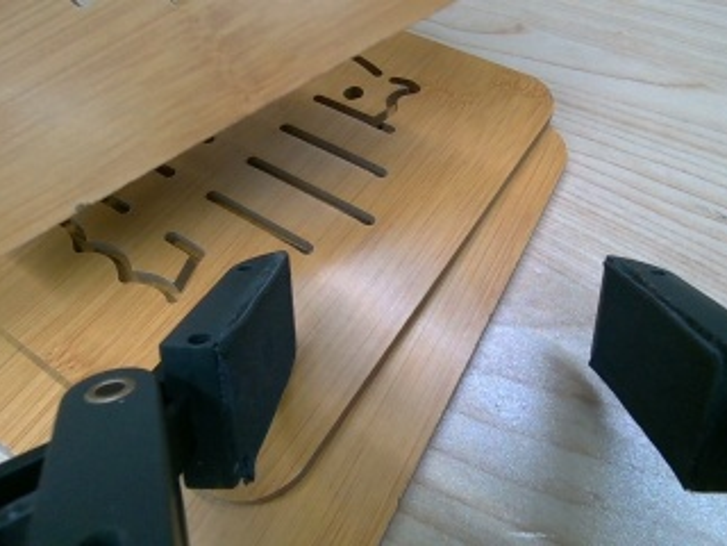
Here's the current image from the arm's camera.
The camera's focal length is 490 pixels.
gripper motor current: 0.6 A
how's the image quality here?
it's fairly well lit but a bit soft and grainy, with some glare on the wood.
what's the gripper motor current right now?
the gripper motor current is 0.6 A.
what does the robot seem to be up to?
probably handling wooden boards
Find the real distance, not the image one, between the flat boards at pixel (380, 262) and pixel (560, 240). Answer in millimetres. Leave out the unit.
49
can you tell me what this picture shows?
a black two-fingered gripper is open over some flat wooden boards with cut-out slots, stacked on a pale wood-grain surface.
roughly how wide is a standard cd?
a standard cd is about 12 cm across.
